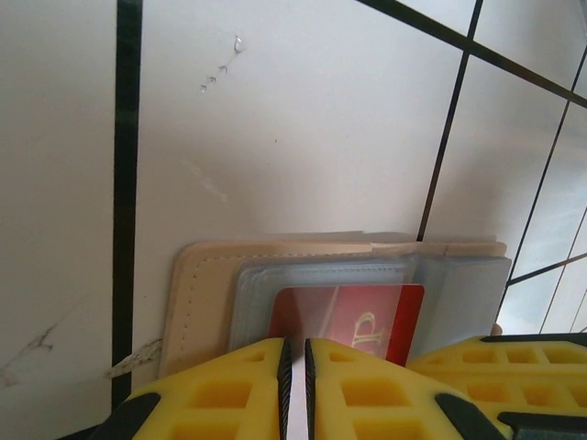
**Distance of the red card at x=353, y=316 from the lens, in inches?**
4.1 inches

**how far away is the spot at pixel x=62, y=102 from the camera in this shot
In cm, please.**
5.6 centimeters

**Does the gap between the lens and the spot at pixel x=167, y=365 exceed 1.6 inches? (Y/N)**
Y

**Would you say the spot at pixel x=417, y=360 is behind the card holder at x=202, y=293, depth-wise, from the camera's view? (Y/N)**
Y

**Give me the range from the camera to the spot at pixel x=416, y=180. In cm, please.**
11.8 centimeters

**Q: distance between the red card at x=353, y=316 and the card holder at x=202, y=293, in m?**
0.046 meters

